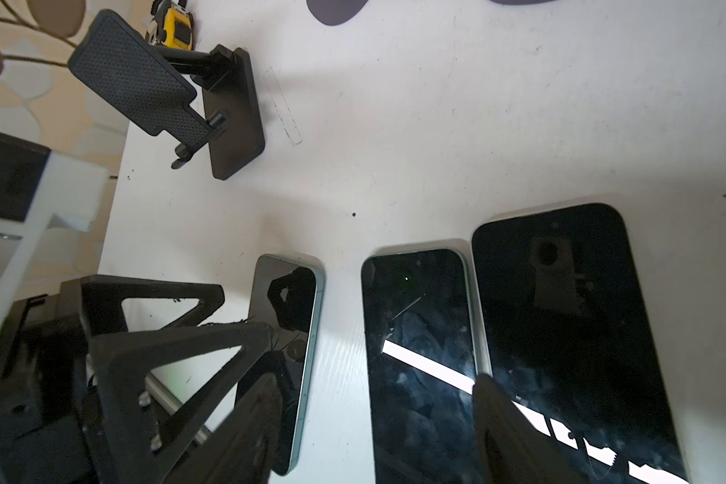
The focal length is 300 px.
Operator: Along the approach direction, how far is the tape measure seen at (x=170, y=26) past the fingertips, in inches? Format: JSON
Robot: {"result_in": 13}
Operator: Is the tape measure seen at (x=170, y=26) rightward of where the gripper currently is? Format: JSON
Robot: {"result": false}
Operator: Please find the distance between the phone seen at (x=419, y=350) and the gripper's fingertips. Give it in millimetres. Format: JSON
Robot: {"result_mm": 89}
